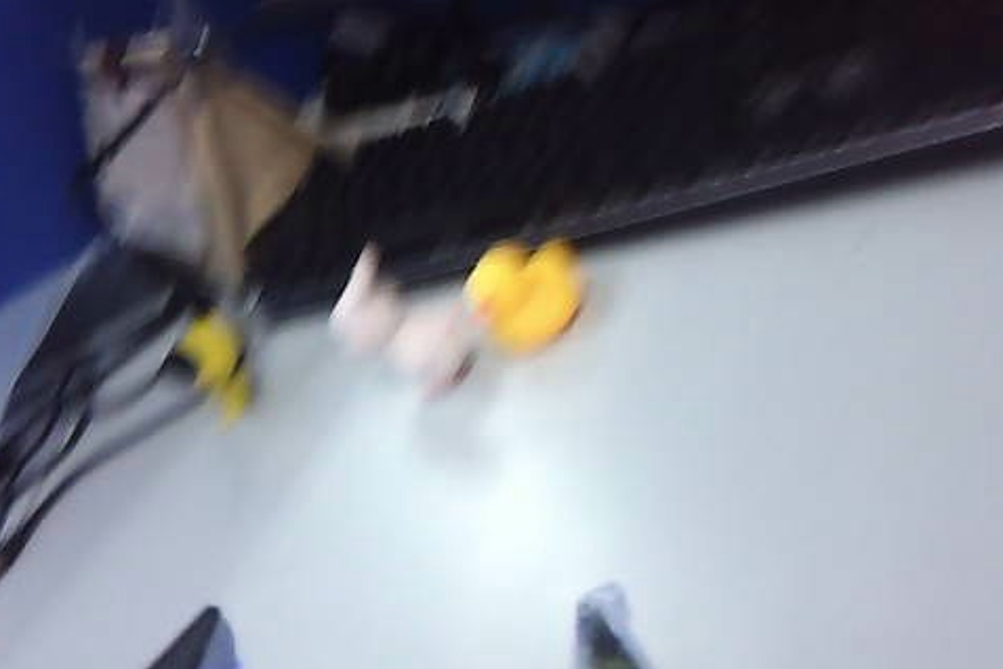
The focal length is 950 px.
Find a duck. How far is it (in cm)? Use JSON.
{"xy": [526, 293], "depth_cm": 41.0}
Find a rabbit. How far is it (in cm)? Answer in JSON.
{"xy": [400, 325], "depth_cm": 42.2}
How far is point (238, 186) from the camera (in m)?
0.593
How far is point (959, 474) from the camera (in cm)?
28.4
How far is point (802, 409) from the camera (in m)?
0.328
